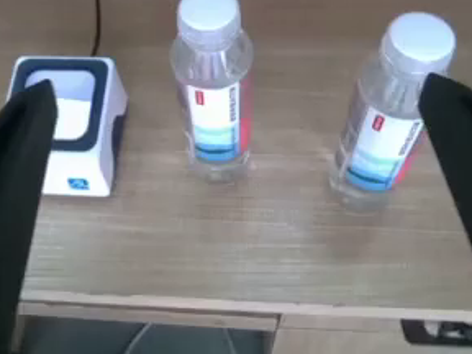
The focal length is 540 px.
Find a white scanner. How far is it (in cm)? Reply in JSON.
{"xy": [84, 76], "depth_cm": 49.4}
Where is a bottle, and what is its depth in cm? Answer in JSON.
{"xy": [212, 53], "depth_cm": 36.1}
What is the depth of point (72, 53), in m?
0.595
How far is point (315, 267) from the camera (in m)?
0.449
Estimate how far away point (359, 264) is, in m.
0.448
